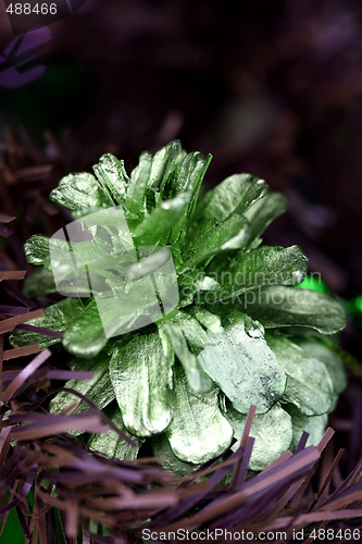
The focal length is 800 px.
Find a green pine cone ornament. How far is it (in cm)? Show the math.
Position in the image: (194, 328)
Opposite edges: (73, 174), (295, 445)
Size in pixels = √((295 - 73)² + (445 - 174)²) = 350 px
Physical size ≈ 6.0 cm
Depth = focal length · physical size / size in pixels = 800 · 6.0 / 350 = 13.7 cm
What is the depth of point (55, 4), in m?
0.164
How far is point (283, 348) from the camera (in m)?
0.147
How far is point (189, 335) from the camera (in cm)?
13.3
